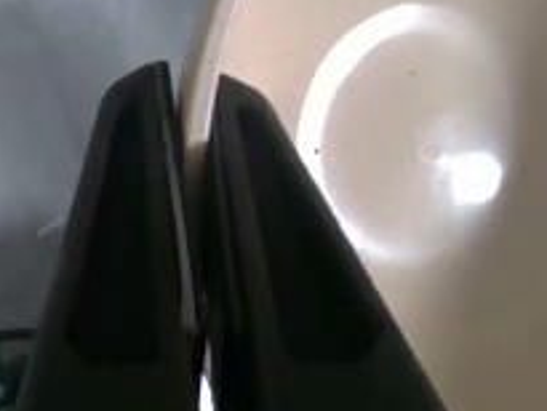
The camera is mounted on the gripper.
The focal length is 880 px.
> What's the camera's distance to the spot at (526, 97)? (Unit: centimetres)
19.4 cm
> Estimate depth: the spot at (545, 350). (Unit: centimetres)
19.5 cm
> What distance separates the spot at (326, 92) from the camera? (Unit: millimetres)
178 mm
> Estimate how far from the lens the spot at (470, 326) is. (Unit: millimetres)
196 mm
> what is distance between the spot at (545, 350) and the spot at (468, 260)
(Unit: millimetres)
24 mm
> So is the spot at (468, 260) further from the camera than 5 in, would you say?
Yes
